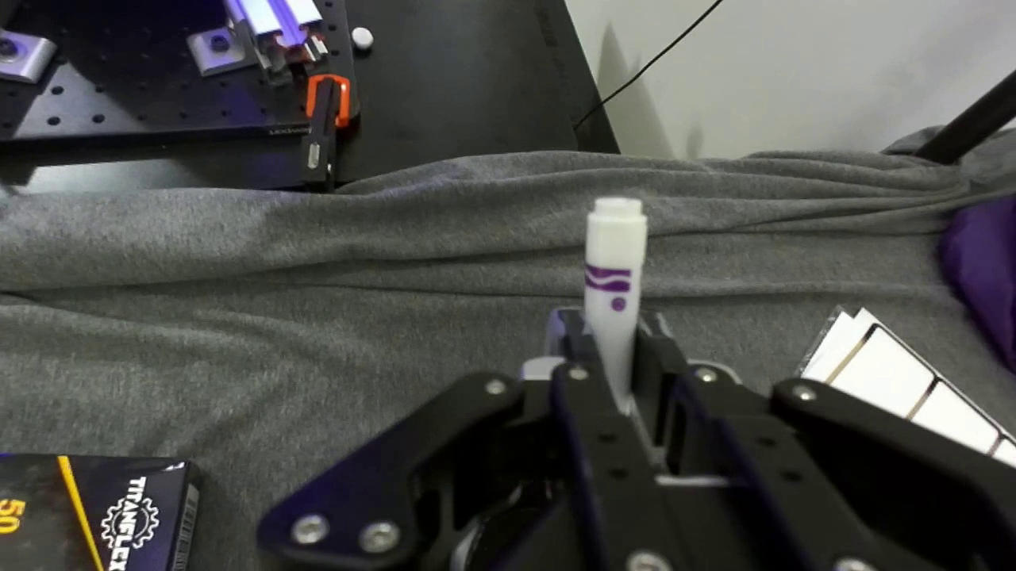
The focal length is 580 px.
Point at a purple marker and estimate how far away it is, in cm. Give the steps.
Location: (615, 231)
Edges: (585, 302), (638, 306)
Span in the image = √((638 − 585)² + (306 − 302)²) = 53 px
Physical span ≈ 1.4 cm
Depth = focal length × physical span / span in the image = 580 × 1.4 / 53 = 15.3 cm
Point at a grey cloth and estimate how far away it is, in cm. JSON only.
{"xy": [238, 323], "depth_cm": 33.7}
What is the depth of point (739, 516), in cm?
8.9
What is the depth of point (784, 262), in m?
0.421
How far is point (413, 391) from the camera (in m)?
0.338
